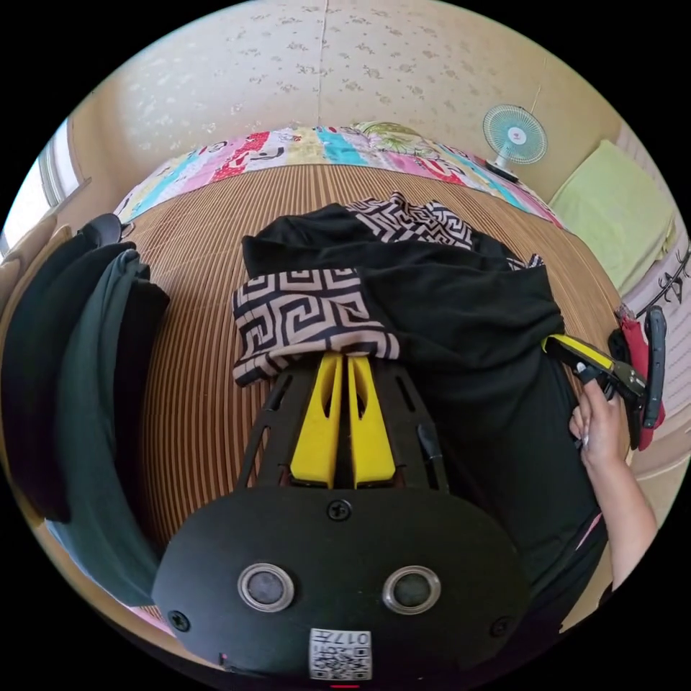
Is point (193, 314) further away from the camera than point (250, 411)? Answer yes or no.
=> yes
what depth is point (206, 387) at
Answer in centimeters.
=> 17.4 centimeters
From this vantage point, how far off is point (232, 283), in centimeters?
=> 23.3 centimeters
